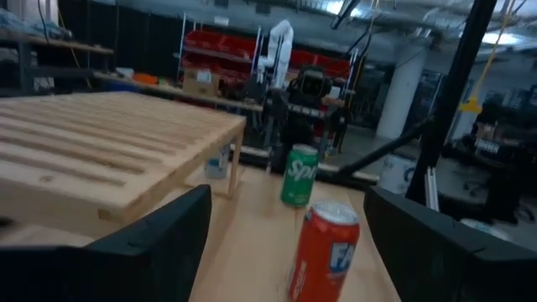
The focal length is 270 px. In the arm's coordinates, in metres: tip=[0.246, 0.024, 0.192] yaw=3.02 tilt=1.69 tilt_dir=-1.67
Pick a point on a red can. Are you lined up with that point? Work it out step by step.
Red can: at (331, 226)
Where the gripper would land if lowered straight down: (274, 283)
Error right in the image ≈ 0.072 m
Error up in the image ≈ 0.161 m
Image right, in the arm's axes = (cos(yaw), sin(yaw)) = (cos(3.02), sin(3.02)) = (-0.993, 0.121)
Image up, in the arm's axes = (-sin(yaw), cos(yaw)) = (-0.121, -0.993)
Move = error right × image right + error up × image up = 0.072 × (-0.993, 0.121) + 0.161 × (-0.121, -0.993) = (-0.091, -0.151) m
Target = tip + move = (0.246, 0.024) + (-0.091, -0.151) = (0.155, -0.127) m
Length of the move = √((-0.091)² + (-0.151)²) = 0.176 m
Lined up (within 0.02 m)? 0.176 ≥ 0.02, so no
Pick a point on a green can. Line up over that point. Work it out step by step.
Green can: at (300, 169)
Where the gripper would land if lowered straight down: (274, 283)
Error right in the image ≈ 0.072 m
Error up in the image ≈ 0.429 m
Image right, in the arm's axes = (cos(yaw), sin(yaw)) = (cos(3.02), sin(3.02)) = (-0.993, 0.121)
Image up, in the arm's axes = (-sin(yaw), cos(yaw)) = (-0.121, -0.993)
Move = error right × image right + error up × image up = 0.072 × (-0.993, 0.121) + 0.429 × (-0.121, -0.993) = (-0.123, -0.417) m
Target = tip + move = (0.246, 0.024) + (-0.123, -0.417) = (0.123, -0.393) m
Length of the move = √((-0.123)² + (-0.417)²) = 0.435 m
Lined up already (within 0.02 m)? 0.435 ≥ 0.02, so no
